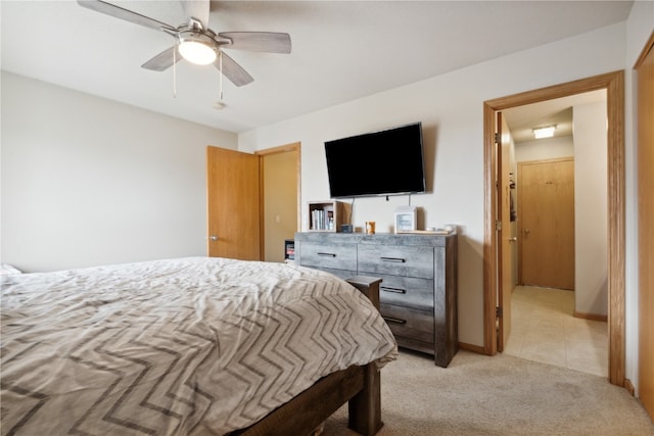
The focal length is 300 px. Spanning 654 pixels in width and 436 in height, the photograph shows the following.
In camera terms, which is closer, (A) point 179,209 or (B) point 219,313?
(B) point 219,313

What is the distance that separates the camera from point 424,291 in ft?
7.64

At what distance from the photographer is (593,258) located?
333 centimetres

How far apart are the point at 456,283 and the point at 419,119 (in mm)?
1561

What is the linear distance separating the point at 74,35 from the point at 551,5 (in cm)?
320

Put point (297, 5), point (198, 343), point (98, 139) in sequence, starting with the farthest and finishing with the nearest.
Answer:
point (98, 139), point (297, 5), point (198, 343)

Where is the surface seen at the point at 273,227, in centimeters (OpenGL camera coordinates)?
(-95, -16, -523)

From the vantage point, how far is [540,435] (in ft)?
5.01

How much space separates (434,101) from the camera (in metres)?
2.76

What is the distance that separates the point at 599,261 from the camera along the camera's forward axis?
130 inches

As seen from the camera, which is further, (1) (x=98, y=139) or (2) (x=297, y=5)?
(1) (x=98, y=139)

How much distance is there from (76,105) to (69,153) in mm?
499

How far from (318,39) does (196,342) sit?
2.16m

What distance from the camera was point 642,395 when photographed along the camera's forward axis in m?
1.75

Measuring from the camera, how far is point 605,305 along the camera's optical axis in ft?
10.6

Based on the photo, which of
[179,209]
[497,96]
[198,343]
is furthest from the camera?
[179,209]

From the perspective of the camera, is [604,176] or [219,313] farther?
[604,176]

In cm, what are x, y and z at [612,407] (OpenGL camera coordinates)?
(168, -112, -174)

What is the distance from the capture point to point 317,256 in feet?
9.73

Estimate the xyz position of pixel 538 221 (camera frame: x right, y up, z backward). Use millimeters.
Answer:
(3519, -51, -4934)

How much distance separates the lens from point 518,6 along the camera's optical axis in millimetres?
1842

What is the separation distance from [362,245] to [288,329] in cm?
163

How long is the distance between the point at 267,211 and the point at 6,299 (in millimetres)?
4019
